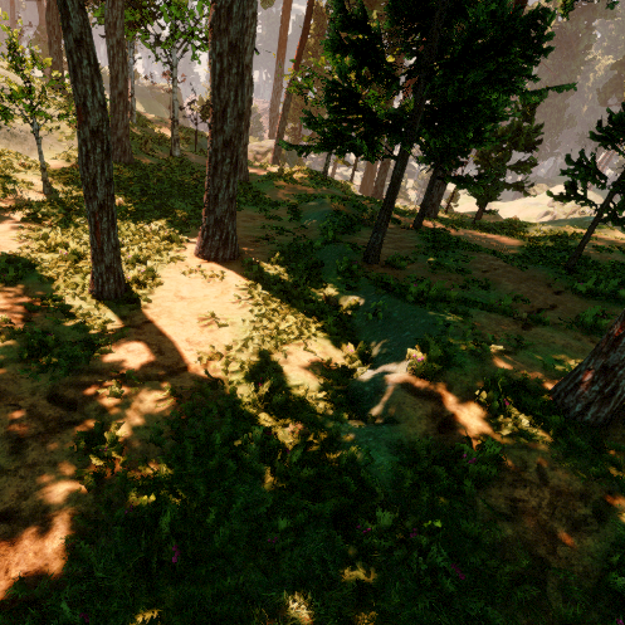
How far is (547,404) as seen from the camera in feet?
22.0

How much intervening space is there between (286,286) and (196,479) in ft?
22.8

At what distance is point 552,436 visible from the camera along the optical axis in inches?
249

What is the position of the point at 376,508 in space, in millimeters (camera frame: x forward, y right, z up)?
(4767, 758, -2374)

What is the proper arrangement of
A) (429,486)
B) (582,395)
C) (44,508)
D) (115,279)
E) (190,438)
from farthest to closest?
(115,279) → (582,395) → (190,438) → (429,486) → (44,508)

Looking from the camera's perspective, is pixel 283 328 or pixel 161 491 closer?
pixel 161 491

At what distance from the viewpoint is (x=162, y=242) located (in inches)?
519

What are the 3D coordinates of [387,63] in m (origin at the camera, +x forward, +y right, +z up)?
(10.60, 1.80, 6.10)

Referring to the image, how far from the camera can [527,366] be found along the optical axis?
770 cm

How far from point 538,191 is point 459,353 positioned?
87.4 m

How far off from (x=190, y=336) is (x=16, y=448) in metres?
3.82

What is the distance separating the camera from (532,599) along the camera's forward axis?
4441mm

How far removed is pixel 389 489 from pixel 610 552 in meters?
2.62

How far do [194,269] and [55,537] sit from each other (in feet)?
27.5

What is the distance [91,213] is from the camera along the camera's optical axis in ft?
27.8

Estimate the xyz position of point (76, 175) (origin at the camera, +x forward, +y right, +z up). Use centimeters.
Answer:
(1830, -1101, 631)

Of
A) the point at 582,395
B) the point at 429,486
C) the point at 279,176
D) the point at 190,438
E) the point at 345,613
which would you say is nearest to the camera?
the point at 345,613

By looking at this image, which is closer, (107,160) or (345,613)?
(345,613)

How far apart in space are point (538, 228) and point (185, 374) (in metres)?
23.4

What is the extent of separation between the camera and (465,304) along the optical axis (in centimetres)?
1039

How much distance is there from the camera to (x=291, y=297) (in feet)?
35.5

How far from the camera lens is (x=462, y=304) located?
1037cm

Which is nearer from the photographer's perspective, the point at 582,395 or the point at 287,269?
the point at 582,395
